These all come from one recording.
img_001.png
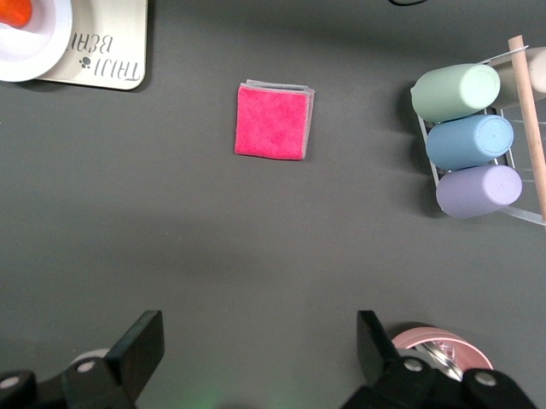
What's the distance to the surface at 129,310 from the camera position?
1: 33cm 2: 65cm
2
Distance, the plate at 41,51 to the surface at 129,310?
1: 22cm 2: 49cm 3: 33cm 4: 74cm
2
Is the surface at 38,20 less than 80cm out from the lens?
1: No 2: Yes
2
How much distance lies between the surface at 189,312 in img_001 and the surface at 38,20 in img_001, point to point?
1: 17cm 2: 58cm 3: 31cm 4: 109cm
2
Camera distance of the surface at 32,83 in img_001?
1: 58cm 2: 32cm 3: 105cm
1
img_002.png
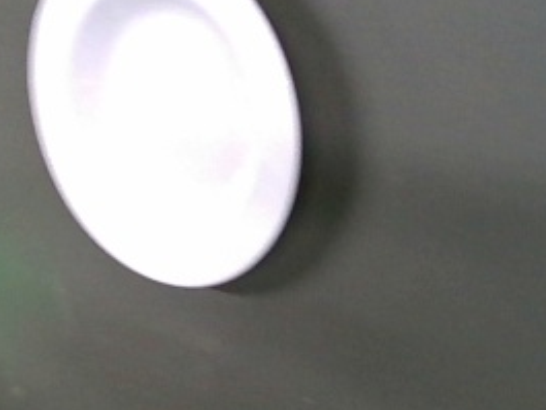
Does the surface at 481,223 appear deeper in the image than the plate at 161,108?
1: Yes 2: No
2
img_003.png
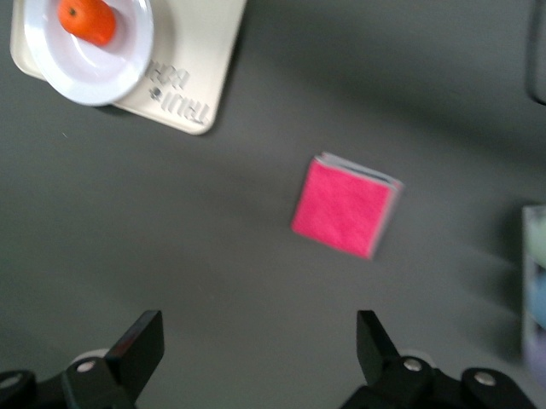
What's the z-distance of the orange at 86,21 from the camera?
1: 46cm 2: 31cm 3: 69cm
1
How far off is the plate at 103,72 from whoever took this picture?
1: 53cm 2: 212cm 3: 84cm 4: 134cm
1
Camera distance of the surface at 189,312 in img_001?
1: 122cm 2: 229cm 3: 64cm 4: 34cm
3
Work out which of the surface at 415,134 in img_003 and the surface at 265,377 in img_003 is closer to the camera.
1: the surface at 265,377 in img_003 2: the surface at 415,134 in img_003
2
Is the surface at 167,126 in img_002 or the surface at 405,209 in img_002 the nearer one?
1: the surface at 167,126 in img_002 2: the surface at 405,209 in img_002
2
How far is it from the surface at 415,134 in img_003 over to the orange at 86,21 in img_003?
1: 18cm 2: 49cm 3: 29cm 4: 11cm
2
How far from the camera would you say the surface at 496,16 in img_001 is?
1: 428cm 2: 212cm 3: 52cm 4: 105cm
3
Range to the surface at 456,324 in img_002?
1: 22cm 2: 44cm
2
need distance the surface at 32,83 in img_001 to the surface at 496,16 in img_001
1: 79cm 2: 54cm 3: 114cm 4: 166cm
1
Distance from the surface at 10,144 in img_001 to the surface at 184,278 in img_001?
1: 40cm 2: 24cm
1
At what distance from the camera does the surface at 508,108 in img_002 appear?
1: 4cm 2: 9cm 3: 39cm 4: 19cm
3
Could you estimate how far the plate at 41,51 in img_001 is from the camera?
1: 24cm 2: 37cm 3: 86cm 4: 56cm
4
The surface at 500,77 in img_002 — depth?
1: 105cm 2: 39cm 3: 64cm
2
